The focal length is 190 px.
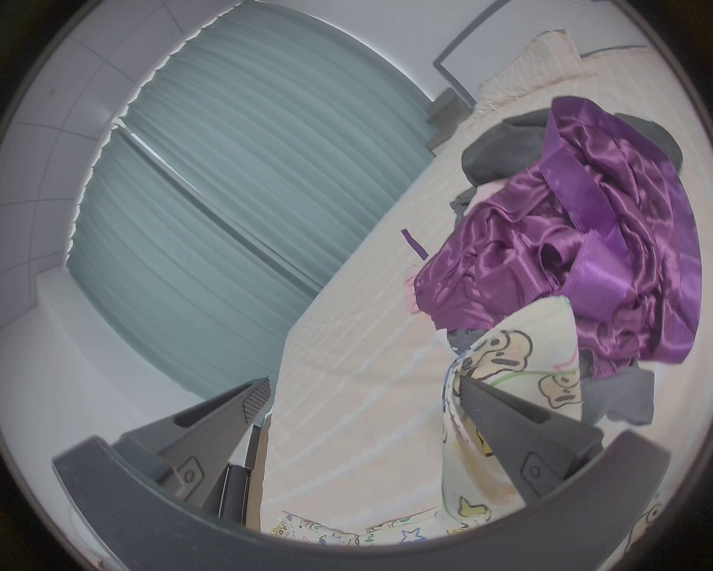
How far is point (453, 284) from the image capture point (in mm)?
207

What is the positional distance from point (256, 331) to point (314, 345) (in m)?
0.993

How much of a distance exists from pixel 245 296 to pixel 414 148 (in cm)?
165.8

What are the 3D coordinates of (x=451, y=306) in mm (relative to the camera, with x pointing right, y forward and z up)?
(108, 204, -24)

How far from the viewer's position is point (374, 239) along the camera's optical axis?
0.821 m

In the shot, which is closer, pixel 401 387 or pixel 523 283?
pixel 523 283

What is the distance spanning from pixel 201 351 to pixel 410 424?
1.778 meters

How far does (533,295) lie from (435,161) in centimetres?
104.9

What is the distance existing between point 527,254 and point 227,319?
1.627 meters

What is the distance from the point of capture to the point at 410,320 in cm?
31.6

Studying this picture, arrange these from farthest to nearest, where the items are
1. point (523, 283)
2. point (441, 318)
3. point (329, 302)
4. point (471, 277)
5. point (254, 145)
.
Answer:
point (254, 145) → point (329, 302) → point (441, 318) → point (471, 277) → point (523, 283)

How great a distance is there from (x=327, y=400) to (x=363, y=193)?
123.7 centimetres

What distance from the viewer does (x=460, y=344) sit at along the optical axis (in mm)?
168

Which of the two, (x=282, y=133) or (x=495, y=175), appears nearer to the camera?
(x=495, y=175)

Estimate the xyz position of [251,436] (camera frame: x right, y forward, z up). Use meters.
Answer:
(-1.011, 1.414, -1.459)

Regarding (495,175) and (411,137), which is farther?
(411,137)

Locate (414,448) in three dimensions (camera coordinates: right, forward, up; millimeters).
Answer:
(64, 167, -179)

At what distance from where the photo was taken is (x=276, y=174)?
1086 mm

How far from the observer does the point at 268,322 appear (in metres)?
1.360

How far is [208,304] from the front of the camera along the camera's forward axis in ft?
3.991

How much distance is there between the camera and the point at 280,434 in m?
0.406

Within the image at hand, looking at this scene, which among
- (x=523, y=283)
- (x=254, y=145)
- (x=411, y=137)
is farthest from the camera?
(x=411, y=137)

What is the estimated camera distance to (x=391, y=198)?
128.0 centimetres
